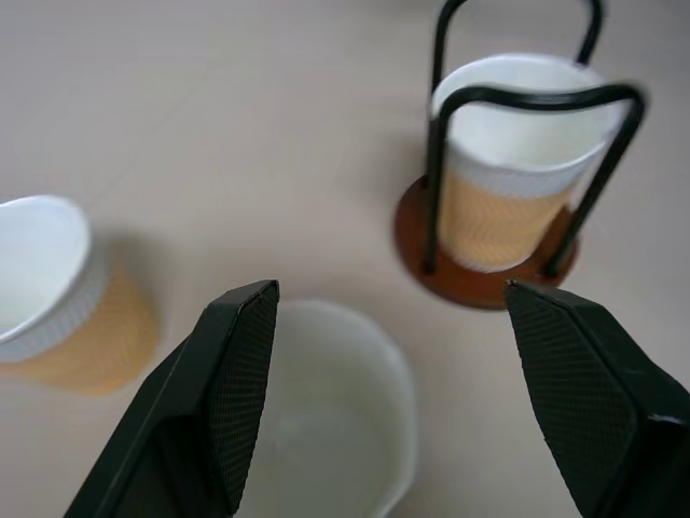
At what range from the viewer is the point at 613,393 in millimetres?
62

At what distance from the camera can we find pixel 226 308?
77mm

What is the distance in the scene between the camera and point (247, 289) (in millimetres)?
91

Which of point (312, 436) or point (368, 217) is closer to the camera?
point (312, 436)

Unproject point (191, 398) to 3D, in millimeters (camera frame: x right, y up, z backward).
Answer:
(-22, -20, -60)

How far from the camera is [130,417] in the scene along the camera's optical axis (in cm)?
6.0

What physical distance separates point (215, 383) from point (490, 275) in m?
0.192

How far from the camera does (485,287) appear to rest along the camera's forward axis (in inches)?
8.85

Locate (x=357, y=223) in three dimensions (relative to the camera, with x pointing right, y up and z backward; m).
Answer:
(0.008, 0.023, -0.267)

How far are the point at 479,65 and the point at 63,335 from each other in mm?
219

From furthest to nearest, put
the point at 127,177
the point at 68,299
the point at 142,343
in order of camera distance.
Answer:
the point at 127,177 → the point at 142,343 → the point at 68,299

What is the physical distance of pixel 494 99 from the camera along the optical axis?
0.148 m

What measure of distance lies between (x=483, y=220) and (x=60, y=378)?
0.676 ft

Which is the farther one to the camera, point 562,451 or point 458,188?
point 458,188

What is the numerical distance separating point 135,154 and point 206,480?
0.325m

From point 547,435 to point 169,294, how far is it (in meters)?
0.230

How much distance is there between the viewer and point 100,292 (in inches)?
6.92

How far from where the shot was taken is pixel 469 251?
0.221 metres

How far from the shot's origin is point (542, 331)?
8.5 cm

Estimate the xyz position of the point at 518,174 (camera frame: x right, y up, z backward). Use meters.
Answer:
(0.069, 0.035, -0.169)

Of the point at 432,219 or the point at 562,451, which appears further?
the point at 432,219

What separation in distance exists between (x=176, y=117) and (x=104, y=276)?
0.217 m

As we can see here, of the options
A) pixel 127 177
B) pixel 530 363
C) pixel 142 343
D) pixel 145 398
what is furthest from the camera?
pixel 127 177
